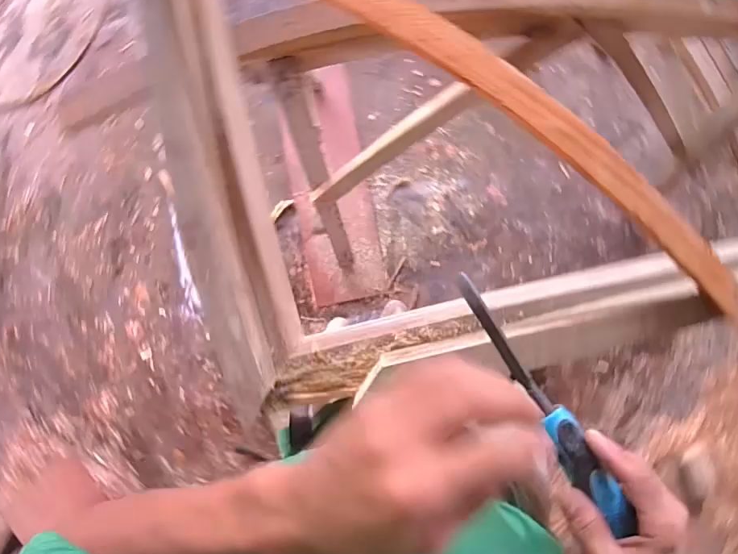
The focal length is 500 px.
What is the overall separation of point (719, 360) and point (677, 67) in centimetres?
95.1

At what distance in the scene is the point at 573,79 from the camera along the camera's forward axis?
131.3 cm

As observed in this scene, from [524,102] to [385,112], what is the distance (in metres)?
1.040

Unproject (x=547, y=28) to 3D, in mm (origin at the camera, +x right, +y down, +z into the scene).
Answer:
(215, -325, 544)

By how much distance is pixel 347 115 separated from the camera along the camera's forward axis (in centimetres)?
130.5

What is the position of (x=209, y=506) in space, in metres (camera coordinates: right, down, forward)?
(-0.096, 0.129, 0.255)

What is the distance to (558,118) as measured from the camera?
34.2cm

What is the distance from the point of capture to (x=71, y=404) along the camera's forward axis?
4.533 feet

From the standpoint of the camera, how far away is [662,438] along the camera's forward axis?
1329 millimetres

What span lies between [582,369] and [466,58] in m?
1.251

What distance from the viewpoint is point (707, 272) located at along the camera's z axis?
33.7 cm

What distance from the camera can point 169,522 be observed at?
25.7 centimetres

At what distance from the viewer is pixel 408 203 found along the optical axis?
1.341 m

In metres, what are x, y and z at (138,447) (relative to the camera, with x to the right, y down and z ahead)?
(-0.756, 0.519, 1.406)

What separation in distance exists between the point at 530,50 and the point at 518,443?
578mm

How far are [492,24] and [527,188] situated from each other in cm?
80.4

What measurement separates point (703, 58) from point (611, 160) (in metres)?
1.465

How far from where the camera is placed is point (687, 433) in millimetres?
1321
